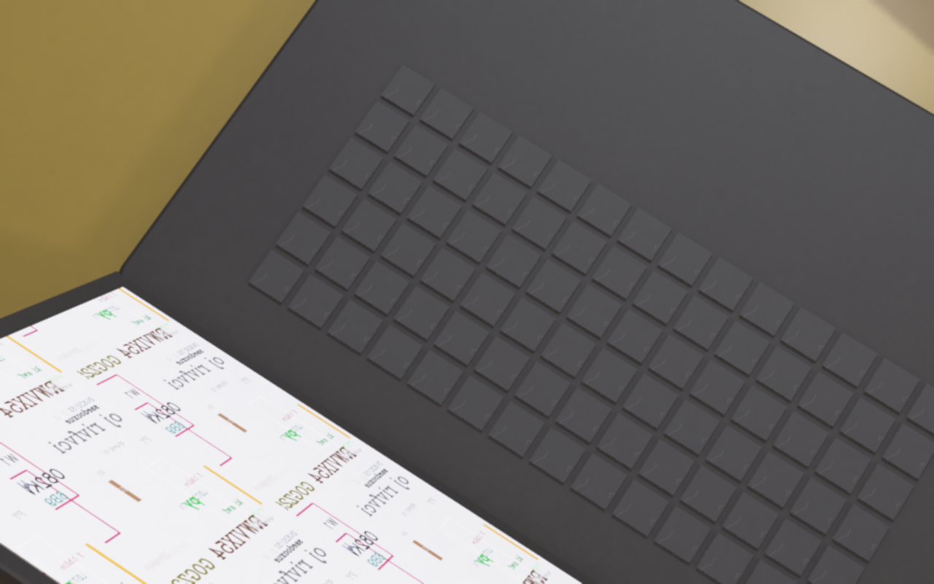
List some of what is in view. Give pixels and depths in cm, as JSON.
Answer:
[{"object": "laptop", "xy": [503, 320], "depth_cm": 79.8}]

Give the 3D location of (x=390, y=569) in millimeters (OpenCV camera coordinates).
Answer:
(-27, 96, 697)

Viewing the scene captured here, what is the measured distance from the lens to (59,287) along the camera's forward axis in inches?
32.11

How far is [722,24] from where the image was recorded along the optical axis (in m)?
0.832

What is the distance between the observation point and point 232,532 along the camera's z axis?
667mm

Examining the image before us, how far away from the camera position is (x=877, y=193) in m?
0.811

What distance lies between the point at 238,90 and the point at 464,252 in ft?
0.398

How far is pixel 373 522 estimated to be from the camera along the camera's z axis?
722mm

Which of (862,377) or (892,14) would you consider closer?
(862,377)

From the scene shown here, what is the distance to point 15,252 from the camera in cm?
82.0

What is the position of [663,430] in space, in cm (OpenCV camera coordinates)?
(7.7, 5.4, 78.5)

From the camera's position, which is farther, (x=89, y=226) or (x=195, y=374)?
(x=89, y=226)

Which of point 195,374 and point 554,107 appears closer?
point 195,374

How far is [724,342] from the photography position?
79.3 cm

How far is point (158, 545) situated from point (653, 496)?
220 mm

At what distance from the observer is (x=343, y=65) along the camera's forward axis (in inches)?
32.62

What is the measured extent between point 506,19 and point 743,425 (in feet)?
0.641

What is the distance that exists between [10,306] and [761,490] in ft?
1.014
